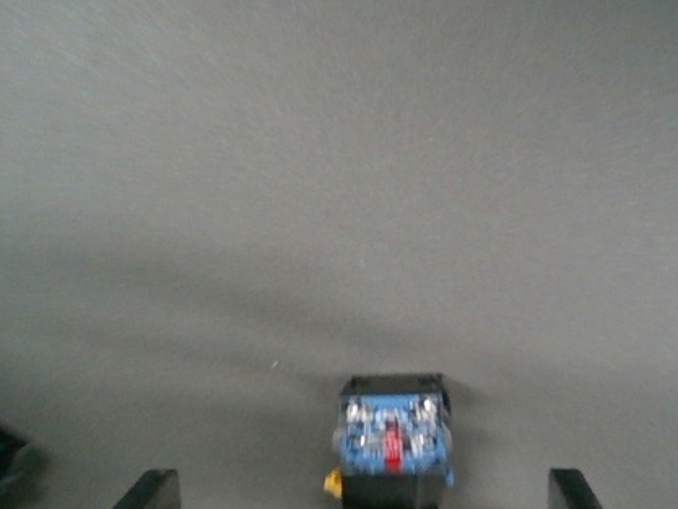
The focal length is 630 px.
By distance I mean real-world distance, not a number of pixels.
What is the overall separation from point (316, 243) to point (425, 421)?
0.234ft

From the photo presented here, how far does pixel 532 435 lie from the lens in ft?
0.70

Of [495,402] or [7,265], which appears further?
[7,265]

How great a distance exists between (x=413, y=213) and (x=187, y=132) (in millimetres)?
84

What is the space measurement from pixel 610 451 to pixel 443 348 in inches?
2.72

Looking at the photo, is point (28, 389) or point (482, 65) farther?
point (28, 389)

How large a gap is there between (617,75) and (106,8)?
176mm

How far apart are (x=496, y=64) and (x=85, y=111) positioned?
0.14 m

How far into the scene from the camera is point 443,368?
0.715 feet

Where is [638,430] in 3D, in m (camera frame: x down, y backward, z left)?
(0.061, -0.209, -0.104)

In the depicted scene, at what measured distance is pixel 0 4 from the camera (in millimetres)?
231

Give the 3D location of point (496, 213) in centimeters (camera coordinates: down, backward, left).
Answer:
(-1.4, -21.2, -5.4)

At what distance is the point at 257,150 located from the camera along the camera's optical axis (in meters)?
0.22

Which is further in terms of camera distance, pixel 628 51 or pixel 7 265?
pixel 7 265

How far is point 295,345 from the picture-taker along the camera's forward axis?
22.4 centimetres

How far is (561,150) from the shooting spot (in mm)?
207

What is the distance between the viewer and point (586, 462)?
0.21 meters

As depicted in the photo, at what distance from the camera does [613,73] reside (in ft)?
0.67

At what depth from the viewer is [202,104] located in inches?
8.80

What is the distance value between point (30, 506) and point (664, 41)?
281mm

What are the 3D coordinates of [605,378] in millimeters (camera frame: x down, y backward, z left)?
(43, -210, -92)
